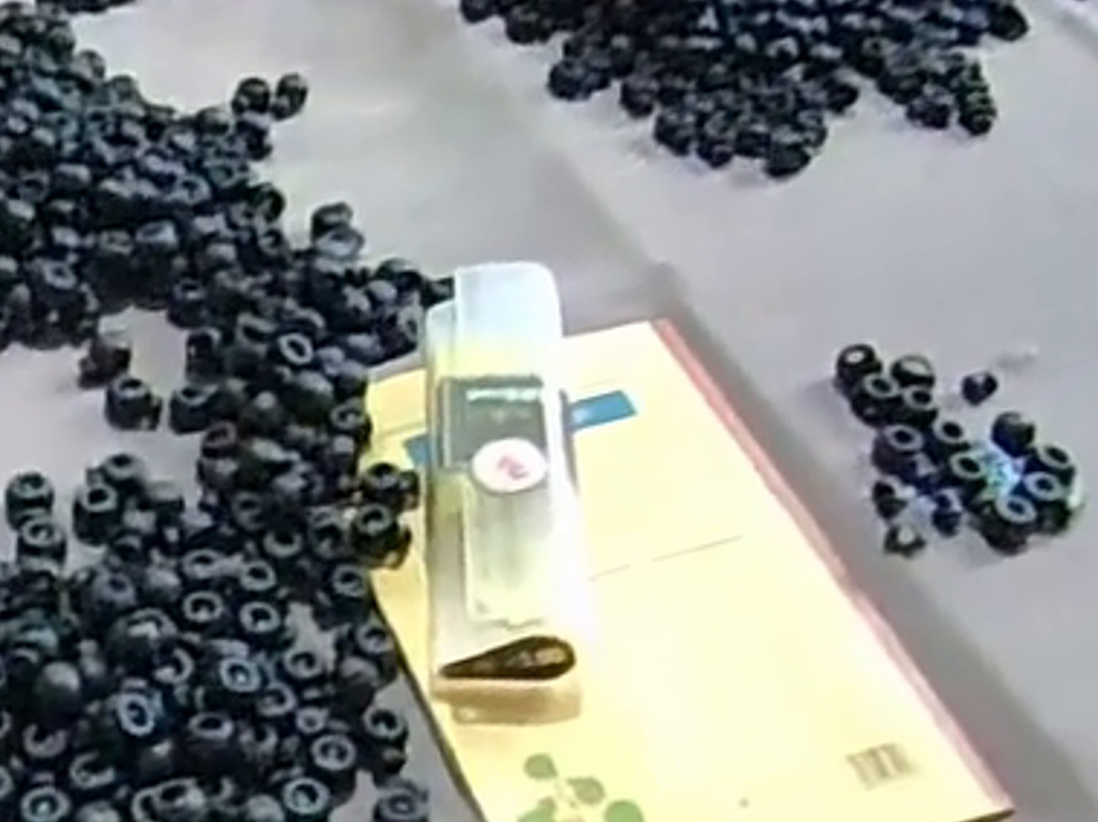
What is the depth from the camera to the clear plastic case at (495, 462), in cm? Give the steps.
Edge pixels: (492, 264), (512, 719)
Actual size parallel to the image plane ≈ 14.1 cm
Size in the image = √((512 - 492)² + (719 - 264)²) = 455 px
Focal length ≈ 1670 px
Distance = focal length × actual size / size in the image = 1670 × 14.1 / 455 = 51.8 cm
